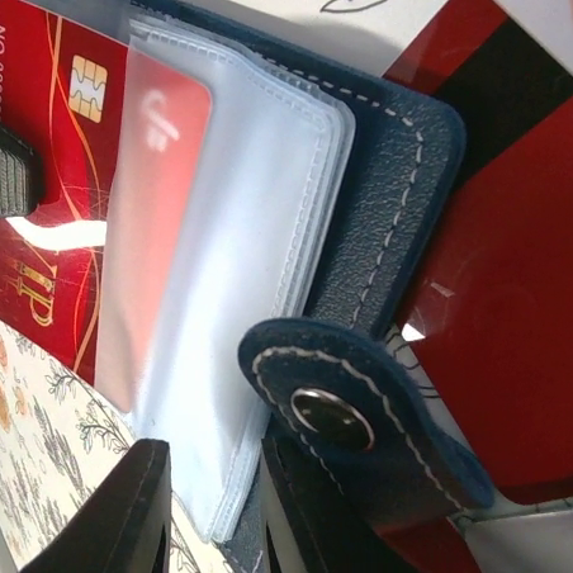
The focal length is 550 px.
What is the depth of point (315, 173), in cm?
7.3
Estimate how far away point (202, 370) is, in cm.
10.4
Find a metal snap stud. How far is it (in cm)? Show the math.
Position in the image: (327, 415)
Edges: (293, 393), (372, 445)
Apparent size = sqrt((372 - 293)^2 + (445 - 393)^2) = 95 px
Physical size ≈ 1.3 cm
Distance = focal length * physical size / apparent size = 550 * 1.3 / 95 = 7.5 cm
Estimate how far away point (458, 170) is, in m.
0.064
